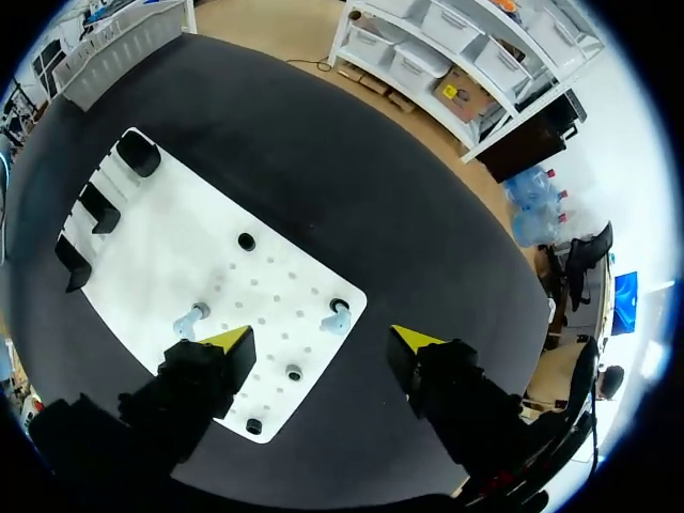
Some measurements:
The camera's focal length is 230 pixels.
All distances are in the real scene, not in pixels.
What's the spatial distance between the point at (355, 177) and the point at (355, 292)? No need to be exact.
~4 inches
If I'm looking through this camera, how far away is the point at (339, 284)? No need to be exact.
~6 inches
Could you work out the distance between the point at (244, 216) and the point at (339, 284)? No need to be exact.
~3 inches
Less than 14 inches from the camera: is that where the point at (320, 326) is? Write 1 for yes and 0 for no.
1
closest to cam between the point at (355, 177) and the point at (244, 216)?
the point at (244, 216)
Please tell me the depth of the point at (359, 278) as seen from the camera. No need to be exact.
~7 inches
